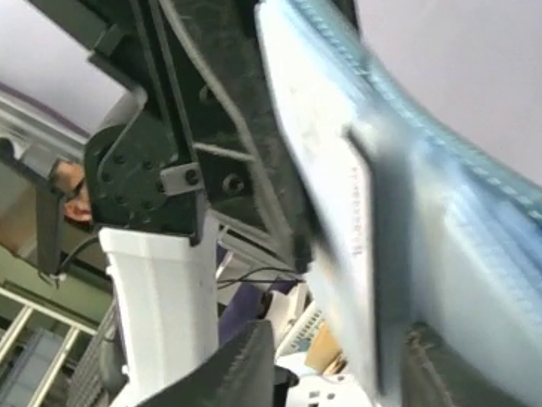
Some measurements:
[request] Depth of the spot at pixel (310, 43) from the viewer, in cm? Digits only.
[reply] 13.6
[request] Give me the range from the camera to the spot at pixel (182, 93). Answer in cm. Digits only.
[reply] 21.5
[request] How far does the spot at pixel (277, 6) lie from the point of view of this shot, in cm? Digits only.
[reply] 14.8
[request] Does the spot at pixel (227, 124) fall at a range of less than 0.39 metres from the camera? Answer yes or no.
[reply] yes
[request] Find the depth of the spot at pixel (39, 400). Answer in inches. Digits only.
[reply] 150.9
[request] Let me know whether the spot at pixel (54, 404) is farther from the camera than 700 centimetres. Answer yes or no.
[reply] no
